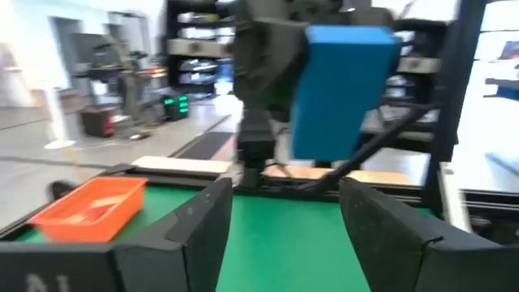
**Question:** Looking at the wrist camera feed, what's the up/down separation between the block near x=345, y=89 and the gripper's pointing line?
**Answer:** 0.041 m up

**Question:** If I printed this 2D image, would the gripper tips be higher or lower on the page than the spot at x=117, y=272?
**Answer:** Higher

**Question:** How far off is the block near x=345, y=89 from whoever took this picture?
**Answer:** 0.107 m

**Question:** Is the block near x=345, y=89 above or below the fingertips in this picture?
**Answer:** Above

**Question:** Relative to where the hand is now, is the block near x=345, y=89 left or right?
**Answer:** Right

